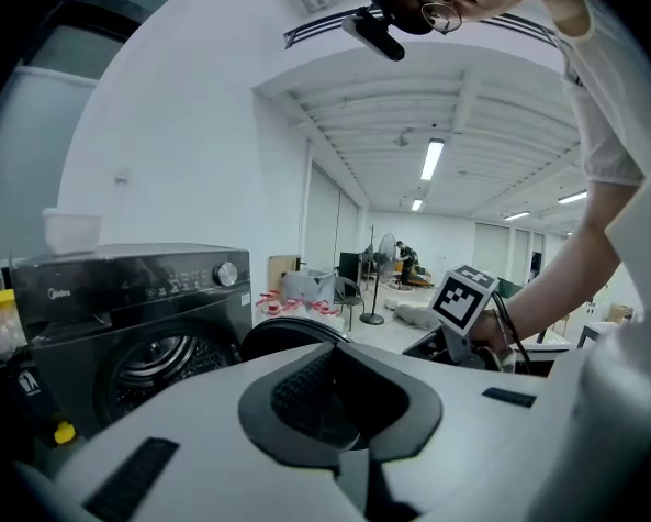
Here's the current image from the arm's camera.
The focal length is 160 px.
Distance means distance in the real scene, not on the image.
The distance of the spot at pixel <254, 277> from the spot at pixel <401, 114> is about 8.4 ft.
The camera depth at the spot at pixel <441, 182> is 9.6 ft.
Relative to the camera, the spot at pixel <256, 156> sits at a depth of 4.6 ft.
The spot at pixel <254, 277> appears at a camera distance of 5.4 ft.
